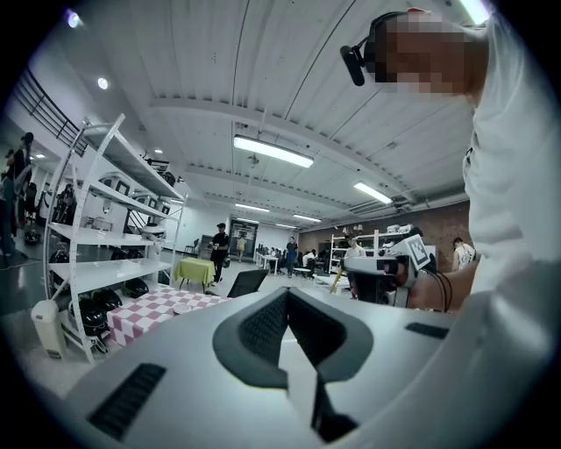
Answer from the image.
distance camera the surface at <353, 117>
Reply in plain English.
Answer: About 131 cm from the camera.
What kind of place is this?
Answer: It is a large indoor workspace with a white ceiling and long lights.
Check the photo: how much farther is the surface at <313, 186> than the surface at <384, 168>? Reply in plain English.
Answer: The surface at <313, 186> sits 127 cm further back.
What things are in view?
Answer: Shelves, tables, people, ceiling lights, a black chair
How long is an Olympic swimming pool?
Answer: 50 metres
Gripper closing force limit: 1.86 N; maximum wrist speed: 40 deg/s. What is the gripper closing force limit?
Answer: The gripper closing force limit is 1.86 N.
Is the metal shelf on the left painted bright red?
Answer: No, it's white.
